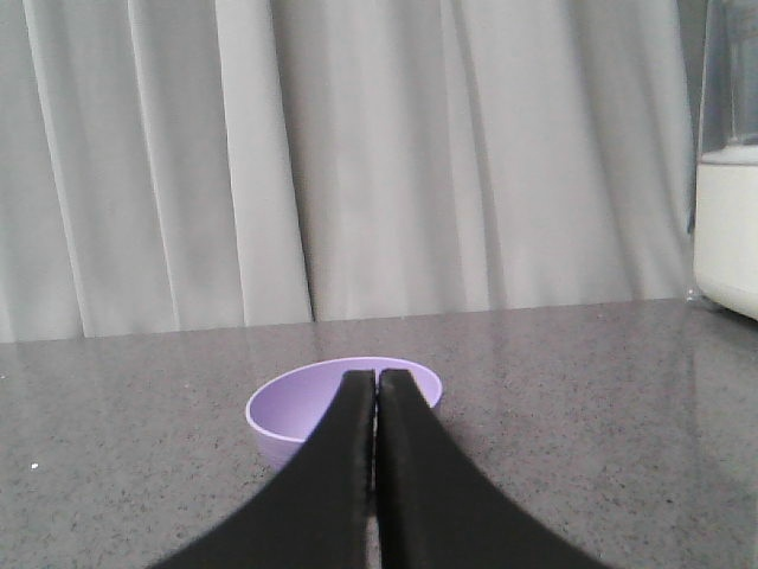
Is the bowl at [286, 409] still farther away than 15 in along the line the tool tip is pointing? no
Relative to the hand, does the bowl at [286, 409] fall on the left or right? left
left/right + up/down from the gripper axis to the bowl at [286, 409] 2.5 in to the left, 7.3 in down
